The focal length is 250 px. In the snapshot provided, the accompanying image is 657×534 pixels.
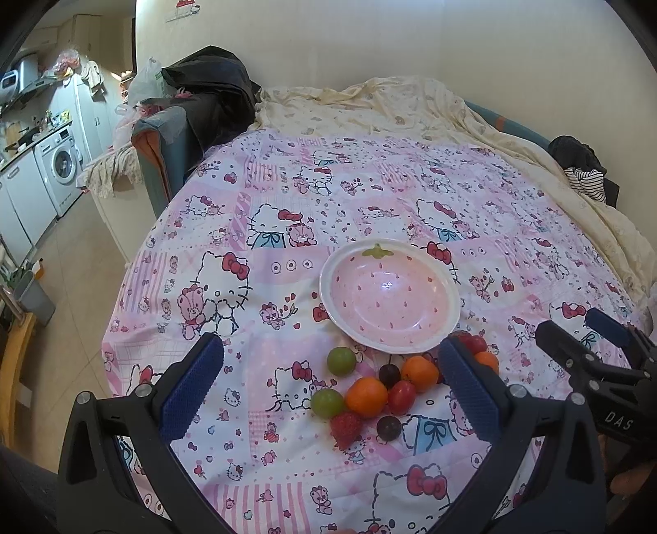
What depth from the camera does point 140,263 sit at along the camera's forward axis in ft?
0.968

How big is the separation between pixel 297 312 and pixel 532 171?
0.980 m

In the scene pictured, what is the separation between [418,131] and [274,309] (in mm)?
1099

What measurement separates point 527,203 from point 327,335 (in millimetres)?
729

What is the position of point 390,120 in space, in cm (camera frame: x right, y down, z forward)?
(30.7, -72.3, 111.1)

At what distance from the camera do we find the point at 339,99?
4.014ft

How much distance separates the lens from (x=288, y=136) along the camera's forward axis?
81.7 centimetres

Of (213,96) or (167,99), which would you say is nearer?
(167,99)

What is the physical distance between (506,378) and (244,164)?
61.9 cm

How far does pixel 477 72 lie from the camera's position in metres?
1.026

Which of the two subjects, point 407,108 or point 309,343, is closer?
point 309,343

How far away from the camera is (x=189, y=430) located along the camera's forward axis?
17.7cm

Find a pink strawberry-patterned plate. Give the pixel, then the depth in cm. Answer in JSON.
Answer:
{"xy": [448, 300], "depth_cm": 32.9}

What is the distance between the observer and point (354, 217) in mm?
460

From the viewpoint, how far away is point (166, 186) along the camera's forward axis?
43.3cm

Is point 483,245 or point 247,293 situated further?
point 483,245

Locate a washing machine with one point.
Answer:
[61, 164]

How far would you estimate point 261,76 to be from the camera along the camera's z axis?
1.186 metres

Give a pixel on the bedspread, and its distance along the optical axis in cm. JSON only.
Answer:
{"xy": [287, 196], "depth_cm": 48.6}

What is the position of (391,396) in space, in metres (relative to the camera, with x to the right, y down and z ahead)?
(0.060, 0.130, 0.218)
